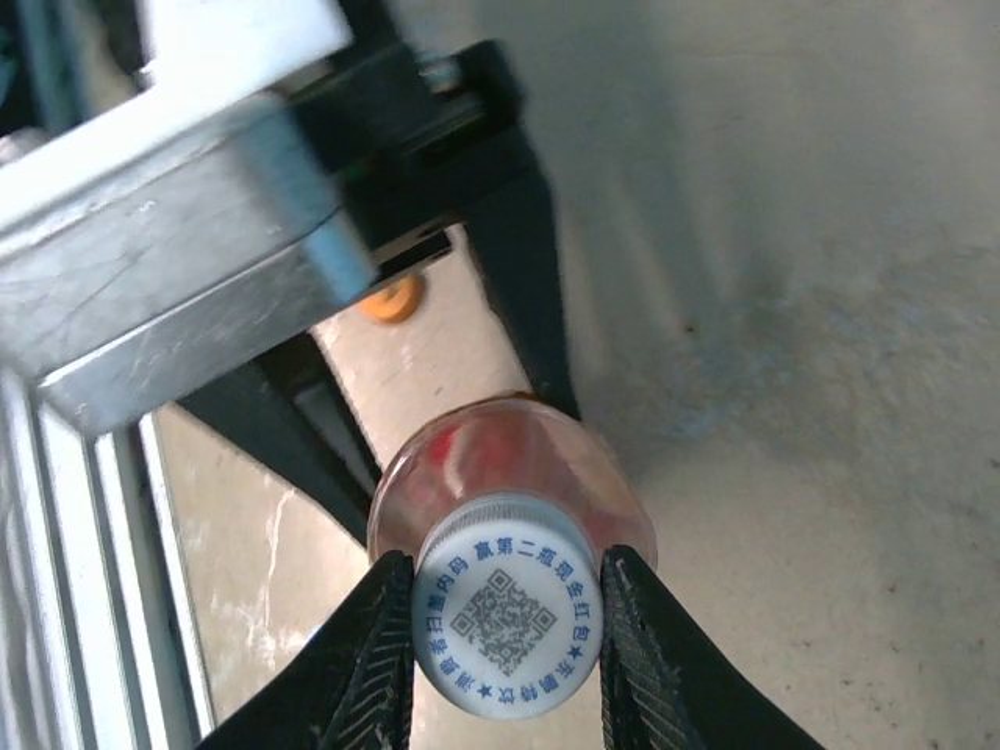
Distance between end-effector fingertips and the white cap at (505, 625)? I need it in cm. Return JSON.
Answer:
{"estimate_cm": 0.9}
